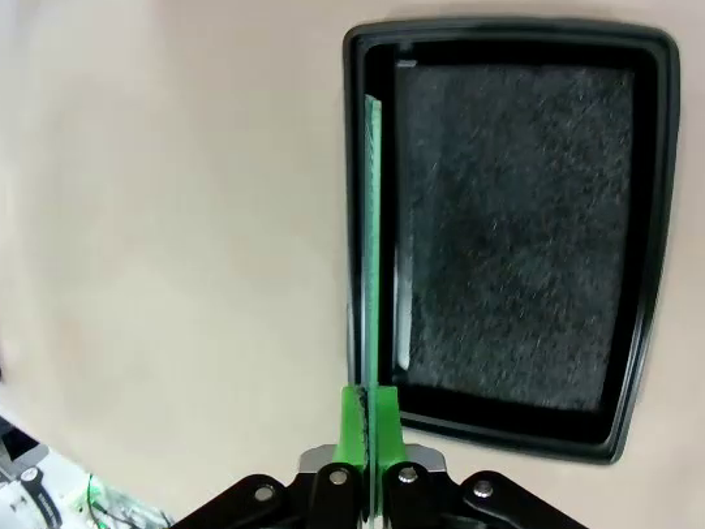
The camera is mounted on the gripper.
1. Along the viewing direction, how far away is pixel [65, 287]?
38.1 cm
2. Please estimate how far pixel [188, 72] lies from pixel [305, 213].
12.0 cm
3. distance from camera to pixel [188, 72]?
26.3 cm
4. What's the camera's distance to pixel [305, 213]?
25.4 cm
5. Report the depth value at pixel [233, 14].
24.0 cm
6. Estimate the distance between the camera and pixel [215, 94].
25.9 cm
